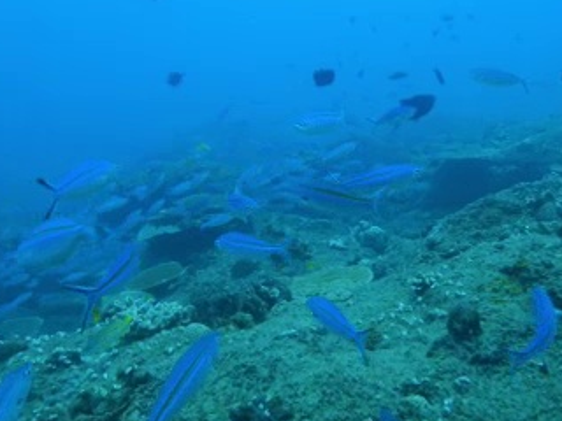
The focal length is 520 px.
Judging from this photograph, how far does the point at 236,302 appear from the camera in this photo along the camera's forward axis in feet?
21.8

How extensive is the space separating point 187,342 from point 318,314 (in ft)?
7.24

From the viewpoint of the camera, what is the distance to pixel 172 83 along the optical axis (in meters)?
15.7

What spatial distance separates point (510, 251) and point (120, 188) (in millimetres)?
13008

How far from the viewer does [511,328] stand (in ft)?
15.0

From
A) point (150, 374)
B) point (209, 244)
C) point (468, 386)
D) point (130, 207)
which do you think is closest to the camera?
point (468, 386)

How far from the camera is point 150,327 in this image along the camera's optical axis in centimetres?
632

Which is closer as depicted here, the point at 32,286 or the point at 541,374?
the point at 541,374

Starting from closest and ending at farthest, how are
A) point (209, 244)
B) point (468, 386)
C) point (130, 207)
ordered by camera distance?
point (468, 386) < point (209, 244) < point (130, 207)

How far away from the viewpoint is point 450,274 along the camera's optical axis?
5.62 m

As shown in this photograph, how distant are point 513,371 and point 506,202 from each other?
12.2 ft

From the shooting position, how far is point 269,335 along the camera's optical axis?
524 centimetres

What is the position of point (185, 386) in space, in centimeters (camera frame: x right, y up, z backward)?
(-55, -104, -311)

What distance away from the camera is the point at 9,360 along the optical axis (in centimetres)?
671

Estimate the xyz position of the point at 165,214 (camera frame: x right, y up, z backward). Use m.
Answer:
(-2.50, -0.12, -11.91)

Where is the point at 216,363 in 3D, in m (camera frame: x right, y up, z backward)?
(-0.59, -1.46, -4.98)

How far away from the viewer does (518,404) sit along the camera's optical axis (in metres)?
3.87

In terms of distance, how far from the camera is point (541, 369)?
4.14m

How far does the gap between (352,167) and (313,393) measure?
10781 millimetres

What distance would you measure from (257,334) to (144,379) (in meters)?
1.15

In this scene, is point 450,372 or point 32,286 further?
point 32,286

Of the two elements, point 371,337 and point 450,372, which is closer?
point 450,372

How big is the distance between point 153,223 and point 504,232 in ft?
26.2
